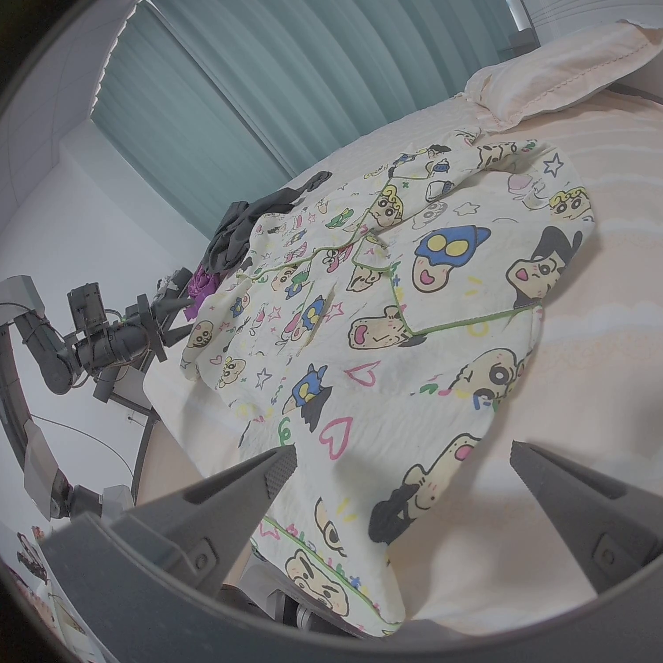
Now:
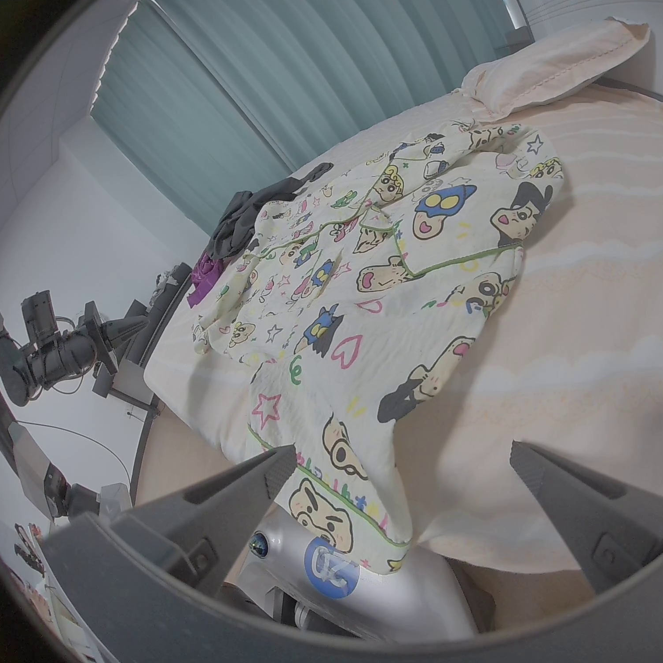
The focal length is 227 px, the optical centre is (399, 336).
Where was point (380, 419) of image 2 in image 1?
[371, 536]
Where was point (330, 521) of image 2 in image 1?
[326, 589]
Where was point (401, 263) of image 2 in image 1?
[398, 316]
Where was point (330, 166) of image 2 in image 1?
[328, 175]
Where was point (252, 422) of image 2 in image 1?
hidden
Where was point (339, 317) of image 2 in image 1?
[327, 389]
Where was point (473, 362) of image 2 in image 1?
[477, 456]
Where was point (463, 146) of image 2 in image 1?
[470, 165]
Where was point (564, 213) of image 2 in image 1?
[590, 259]
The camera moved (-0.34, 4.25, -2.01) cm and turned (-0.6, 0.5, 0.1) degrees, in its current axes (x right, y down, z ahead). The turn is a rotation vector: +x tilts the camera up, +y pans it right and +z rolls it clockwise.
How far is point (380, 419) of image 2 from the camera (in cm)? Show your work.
Match in image 1: (371, 536)
Lens distortion: too large to triangulate
Depth ≈ 9.3 cm
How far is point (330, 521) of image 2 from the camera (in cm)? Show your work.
Match in image 1: (326, 589)
Lens distortion: too large to triangulate
Depth ≈ 10.8 cm
